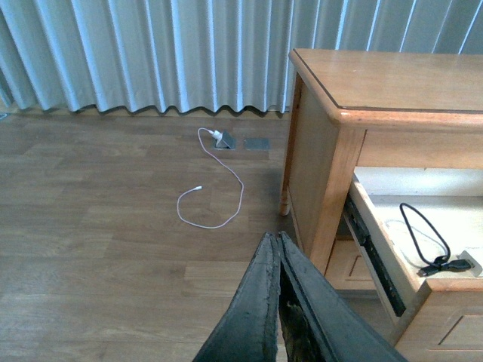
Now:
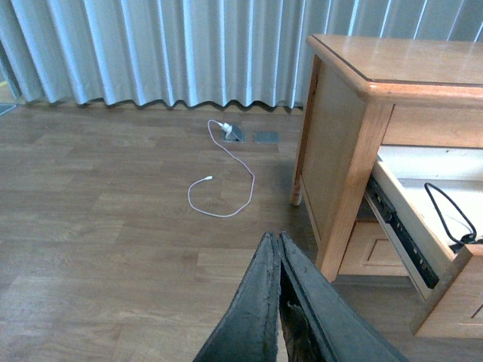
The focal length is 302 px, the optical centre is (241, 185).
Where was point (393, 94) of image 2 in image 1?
[363, 121]
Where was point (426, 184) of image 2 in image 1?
[402, 204]
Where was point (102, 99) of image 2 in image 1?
[94, 105]
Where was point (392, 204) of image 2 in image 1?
[366, 227]
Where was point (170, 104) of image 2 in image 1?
[162, 110]
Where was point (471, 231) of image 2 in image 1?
[445, 252]
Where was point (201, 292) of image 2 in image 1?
[187, 307]
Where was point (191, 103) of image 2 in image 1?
[183, 109]
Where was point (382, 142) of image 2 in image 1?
[357, 165]
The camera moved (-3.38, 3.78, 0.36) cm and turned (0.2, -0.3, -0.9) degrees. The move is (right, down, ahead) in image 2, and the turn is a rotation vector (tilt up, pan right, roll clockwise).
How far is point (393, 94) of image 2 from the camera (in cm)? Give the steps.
Same point in image 1: (363, 121)
Lens distortion: small
With the camera's turn undone = (363, 121) rotated by (-0.2, 0.3, 0.9) degrees = (366, 124)
Parallax in y = 124 - 94 = 30 px
Pixels from centre = 124 - 185 = -61 px
Depth = (focal length * move down - pixels from centre * move ahead) / parallax = (302 * 3.78 - (-61) * 0.36) / 30 = (1141.56 - (-21.96)) / 30 = 1163.52 / 30 = 38.8 cm
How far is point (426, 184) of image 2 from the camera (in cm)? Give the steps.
Same point in image 1: (402, 204)
Lens distortion: small
With the camera's turn undone = (402, 204) rotated by (-0.2, 0.3, 0.9) degrees = (404, 208)
Parallax in y = 208 - 184 = 24 px
Pixels from centre = 208 - 185 = 23 px
Depth = (focal length * move down - pixels from centre * move ahead) / parallax = (302 * 3.78 - 23 * 0.36) / 24 = (1141.56 - 8.28) / 24 = 1133.28 / 24 = 47.2 cm
